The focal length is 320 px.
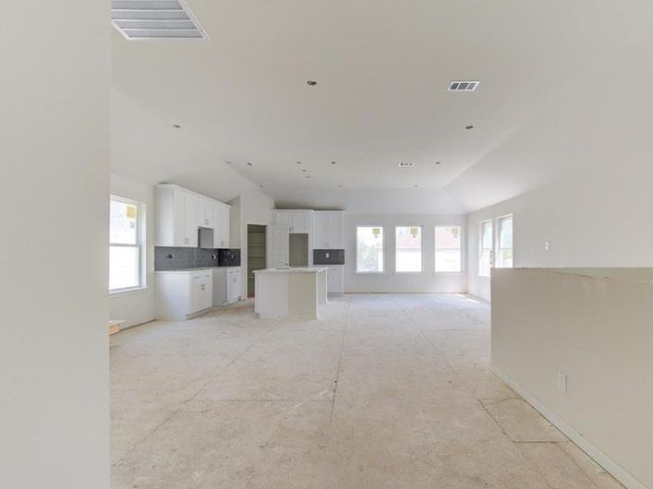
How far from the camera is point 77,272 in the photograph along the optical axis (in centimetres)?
152

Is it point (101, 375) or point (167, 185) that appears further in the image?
point (167, 185)

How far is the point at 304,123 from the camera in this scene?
4.37 meters

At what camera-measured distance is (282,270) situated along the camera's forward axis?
6.68 meters

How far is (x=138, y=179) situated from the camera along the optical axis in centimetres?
589

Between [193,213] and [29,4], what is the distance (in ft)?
18.9

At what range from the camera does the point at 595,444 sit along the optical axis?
71.0 inches

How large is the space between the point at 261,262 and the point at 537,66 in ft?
28.0

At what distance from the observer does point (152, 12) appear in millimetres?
2461

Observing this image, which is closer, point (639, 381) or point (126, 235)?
point (639, 381)

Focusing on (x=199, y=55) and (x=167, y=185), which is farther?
(x=167, y=185)

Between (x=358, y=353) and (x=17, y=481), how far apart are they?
320 centimetres

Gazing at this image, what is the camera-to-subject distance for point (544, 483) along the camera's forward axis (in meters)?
1.63

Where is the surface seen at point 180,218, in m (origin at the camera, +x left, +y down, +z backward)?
(2.74, -0.49, -6.51)

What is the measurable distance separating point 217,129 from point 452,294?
7.65 m

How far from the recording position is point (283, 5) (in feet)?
7.51

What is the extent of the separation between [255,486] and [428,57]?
335cm

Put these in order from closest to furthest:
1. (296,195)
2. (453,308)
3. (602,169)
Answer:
1. (602,169)
2. (453,308)
3. (296,195)

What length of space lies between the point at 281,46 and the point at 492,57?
1.80 m

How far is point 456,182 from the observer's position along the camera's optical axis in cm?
751

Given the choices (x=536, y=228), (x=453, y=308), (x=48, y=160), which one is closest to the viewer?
(x=48, y=160)

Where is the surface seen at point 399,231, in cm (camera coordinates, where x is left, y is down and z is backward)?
(-230, -40, -980)

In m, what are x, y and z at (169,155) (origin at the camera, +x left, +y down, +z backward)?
(2.51, -1.44, -5.58)
